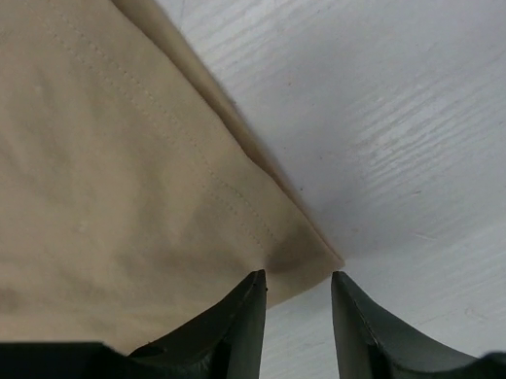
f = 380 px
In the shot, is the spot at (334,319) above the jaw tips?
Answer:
no
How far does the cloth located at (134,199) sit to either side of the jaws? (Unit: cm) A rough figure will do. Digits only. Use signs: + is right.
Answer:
-6
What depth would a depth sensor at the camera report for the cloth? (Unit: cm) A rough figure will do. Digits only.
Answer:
14
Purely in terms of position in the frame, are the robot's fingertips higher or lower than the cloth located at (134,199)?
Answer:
lower
